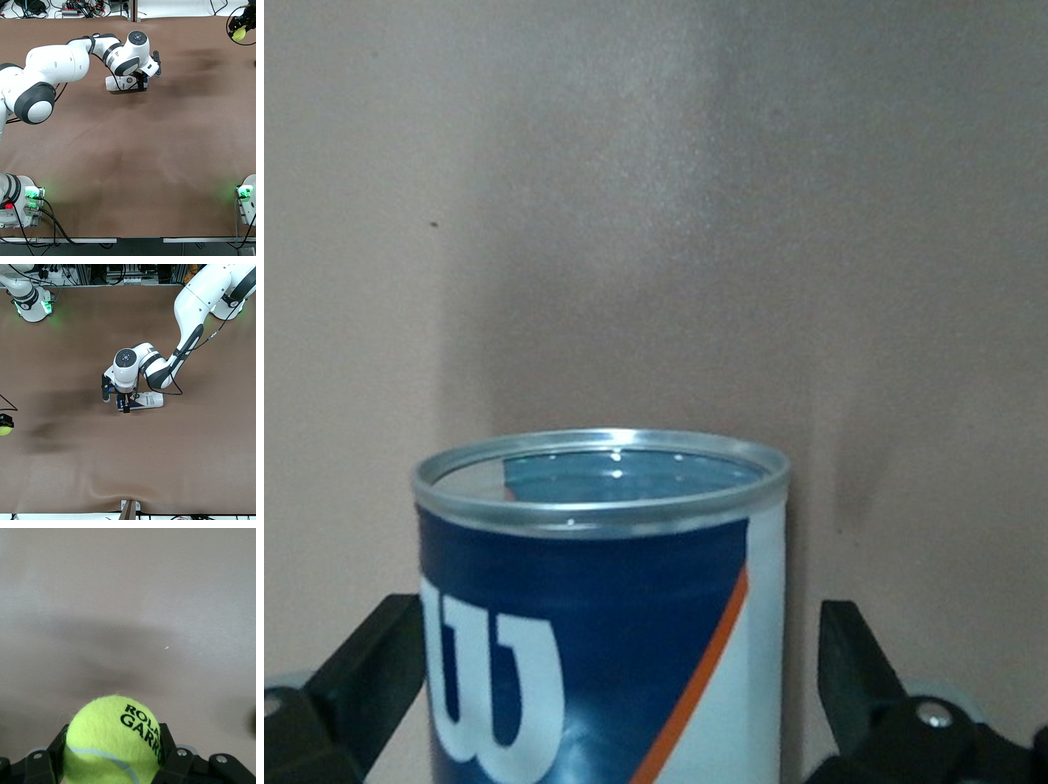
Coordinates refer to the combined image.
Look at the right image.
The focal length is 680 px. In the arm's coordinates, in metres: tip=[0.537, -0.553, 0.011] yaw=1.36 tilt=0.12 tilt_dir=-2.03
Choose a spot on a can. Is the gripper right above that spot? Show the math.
Can: at (604, 632)
Spot straight below the gripper: (621, 639)
Offset right in the image ≈ 0.009 m (measured parallel to the ground, though from here the point appears left of the landing spot)
Offset up in the image ≈ 0.026 m
Image right, in the arm's axes = (cos(yaw), sin(yaw)) = (cos(1.36), sin(1.36)) = (0.209, 0.978)
Image up, in the arm's axes = (-sin(yaw), cos(yaw)) = (-0.978, 0.209)
Move = offset right × image right + offset up × image up = 0.009 × (0.209, 0.978) + 0.026 × (-0.978, 0.209) = (-0.024, 0.014) m
Target = tip + move = (0.537, -0.553) + (-0.024, 0.014) = (0.513, -0.539) m
Distance to move = √((-0.024)² + 0.014²) = 0.028 m
Lined up (within 0.02 m)? 0.028 ≥ 0.02, so no
